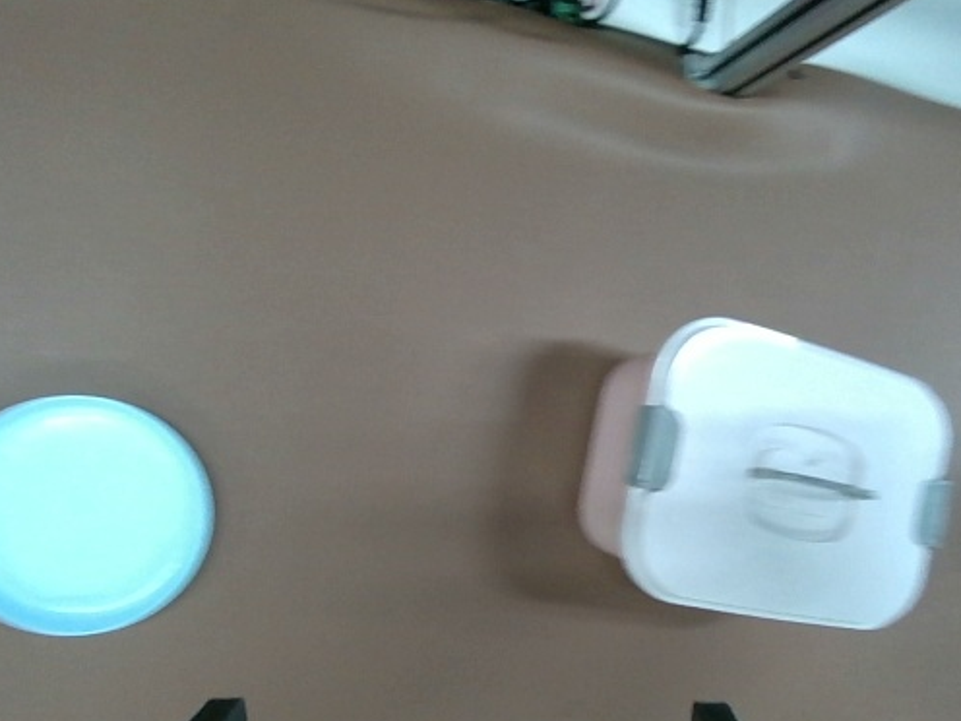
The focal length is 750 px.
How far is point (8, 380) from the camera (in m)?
0.567
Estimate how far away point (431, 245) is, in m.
0.679
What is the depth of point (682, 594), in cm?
61.3
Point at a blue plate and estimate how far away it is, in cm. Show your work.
Position in the image: (72, 504)
Edges: (70, 396), (70, 634)
Apparent size = 634 − 396 = 238 px
True size ≈ 18.5 cm
Distance = focal length × true size / apparent size = 750 × 18.5 / 238 = 58.3 cm
